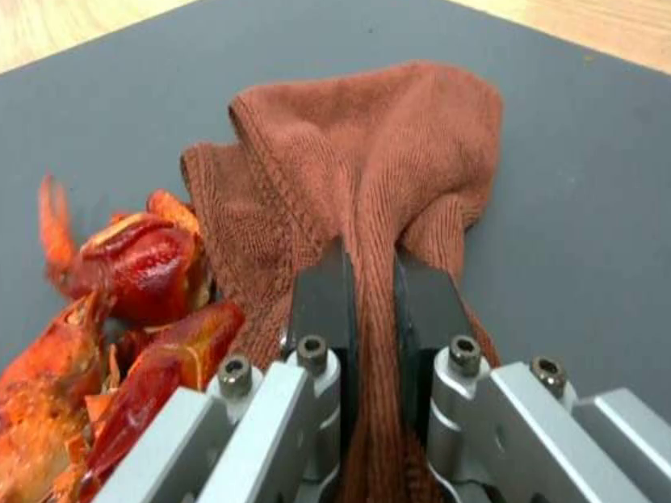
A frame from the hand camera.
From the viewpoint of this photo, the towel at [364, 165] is 5.9 inches away.
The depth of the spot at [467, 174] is 6.0 inches.
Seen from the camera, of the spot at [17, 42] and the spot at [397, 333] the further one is the spot at [17, 42].
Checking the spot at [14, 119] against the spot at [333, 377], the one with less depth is the spot at [333, 377].
